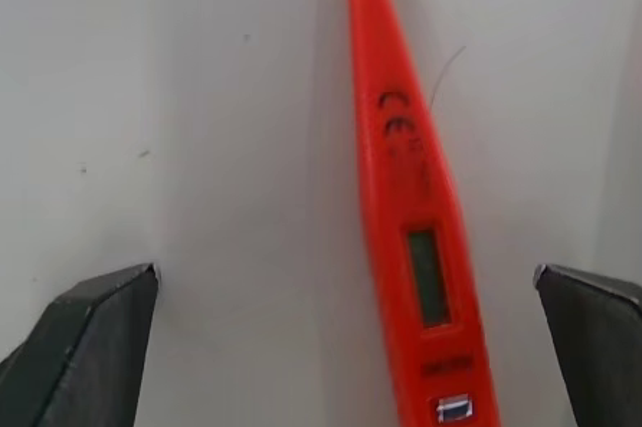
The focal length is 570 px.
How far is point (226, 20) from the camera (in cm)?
10.5
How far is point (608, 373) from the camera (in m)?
0.080
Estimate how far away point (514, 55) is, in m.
0.110
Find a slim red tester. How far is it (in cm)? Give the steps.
Pixel: (422, 255)
Edge pixels: (364, 227), (458, 210)
Size in pixels = √((458 − 364)² + (227 − 210)²) = 96 px
Actual size ≈ 1.6 cm
Depth = focal length × actual size ÷ size in pixels = 570 × 1.6 ÷ 96 = 9.5 cm
